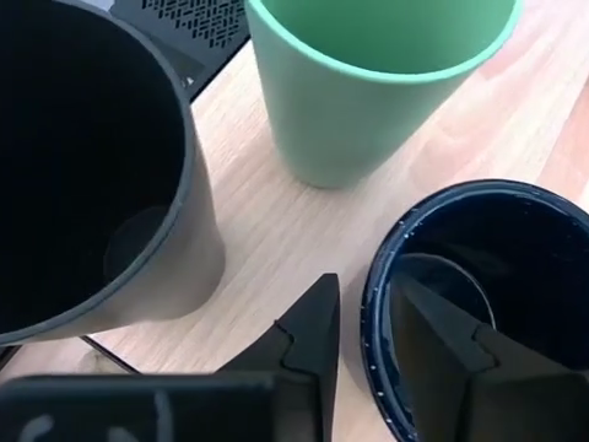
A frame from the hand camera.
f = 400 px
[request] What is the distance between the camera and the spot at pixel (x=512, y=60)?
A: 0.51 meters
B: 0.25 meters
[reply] B
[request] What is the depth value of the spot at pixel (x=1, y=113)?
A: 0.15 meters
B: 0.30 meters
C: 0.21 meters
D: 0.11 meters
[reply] D
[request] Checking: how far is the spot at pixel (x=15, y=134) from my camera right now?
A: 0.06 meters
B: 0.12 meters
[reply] B
